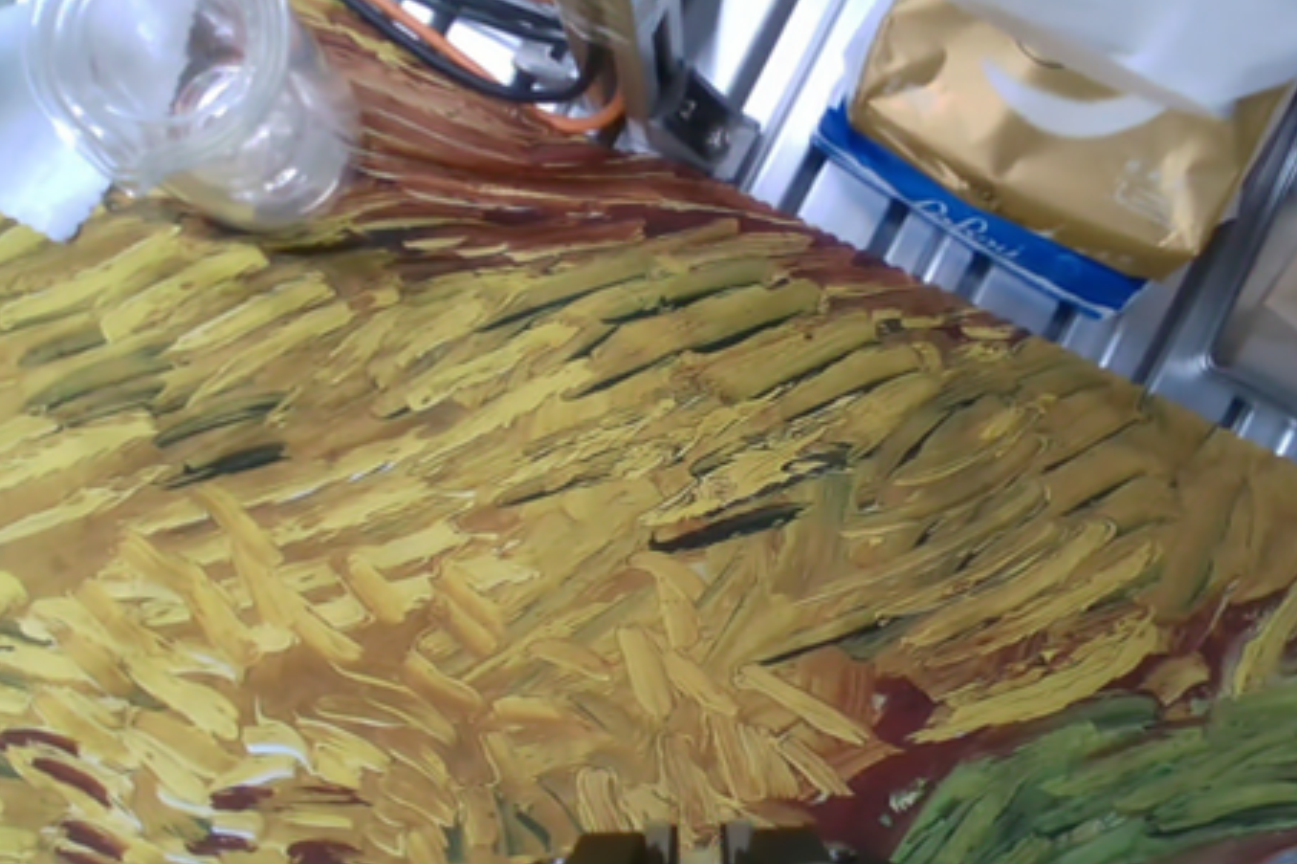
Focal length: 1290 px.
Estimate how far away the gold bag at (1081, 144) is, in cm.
44.0
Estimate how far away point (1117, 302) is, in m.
0.499
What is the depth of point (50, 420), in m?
0.514
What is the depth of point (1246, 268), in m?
0.520
